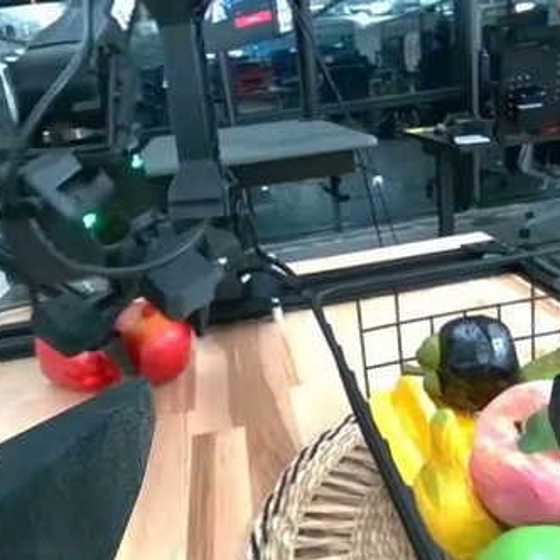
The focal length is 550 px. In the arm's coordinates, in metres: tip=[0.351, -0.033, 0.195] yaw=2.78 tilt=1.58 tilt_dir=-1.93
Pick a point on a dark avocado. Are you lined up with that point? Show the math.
Dark avocado: pixel (478, 358)
Going straight down, the gripper lands: below the picture
Error right in the picture ≈ 0.081 m
Error up in the picture ≈ 0.204 m
Picture right, in the arm's axes = (cos(yaw), sin(yaw)) = (cos(2.78), sin(2.78)) = (-0.935, 0.354)
Picture up, in the arm's axes = (-sin(yaw), cos(yaw)) = (-0.354, -0.935)
Move = error right × picture right + error up × picture up = 0.081 × (-0.935, 0.354) + 0.204 × (-0.354, -0.935) = (-0.148, -0.162) m
Goal = tip + move = (0.351, -0.033) + (-0.148, -0.162) = (0.203, -0.195) m
Length of the move = √((-0.148)² + (-0.162)²) = 0.219 m
Lined up (within 0.02 m)? 0.219 ≥ 0.02, so no
